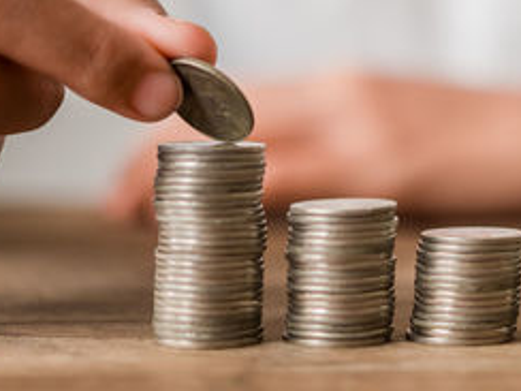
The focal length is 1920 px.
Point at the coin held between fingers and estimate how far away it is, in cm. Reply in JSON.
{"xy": [212, 101], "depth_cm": 42.5}
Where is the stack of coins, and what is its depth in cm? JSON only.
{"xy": [210, 244], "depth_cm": 41.6}
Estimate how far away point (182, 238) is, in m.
0.416
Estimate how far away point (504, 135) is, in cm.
64.2
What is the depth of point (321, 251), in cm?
42.0
